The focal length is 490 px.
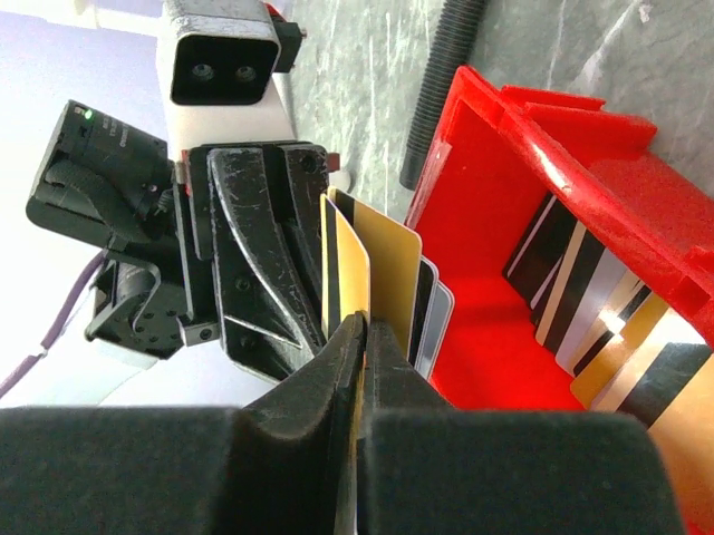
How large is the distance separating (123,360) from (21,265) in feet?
1.92

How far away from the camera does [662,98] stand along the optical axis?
7.33 inches

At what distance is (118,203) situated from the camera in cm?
26.6

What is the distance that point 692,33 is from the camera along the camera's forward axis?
0.17 m

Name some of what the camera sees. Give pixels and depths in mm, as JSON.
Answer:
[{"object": "tan-yellow card", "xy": [389, 268], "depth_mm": 144}]

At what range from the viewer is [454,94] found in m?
0.18

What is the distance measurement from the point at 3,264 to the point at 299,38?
782 mm

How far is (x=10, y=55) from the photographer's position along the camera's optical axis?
2.493ft

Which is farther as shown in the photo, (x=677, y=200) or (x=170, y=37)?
(x=170, y=37)

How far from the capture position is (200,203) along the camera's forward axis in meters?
0.21

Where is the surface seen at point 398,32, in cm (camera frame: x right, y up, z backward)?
(3.6, 19.8, -40.5)

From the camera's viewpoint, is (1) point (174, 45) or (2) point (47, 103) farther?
(2) point (47, 103)

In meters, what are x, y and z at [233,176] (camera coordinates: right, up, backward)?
(-0.051, 0.038, -0.206)

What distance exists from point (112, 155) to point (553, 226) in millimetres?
226

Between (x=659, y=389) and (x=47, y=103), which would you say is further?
(x=47, y=103)

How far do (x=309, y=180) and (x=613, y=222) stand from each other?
136mm

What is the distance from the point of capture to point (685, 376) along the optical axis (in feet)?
0.53

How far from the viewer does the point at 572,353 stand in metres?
0.21
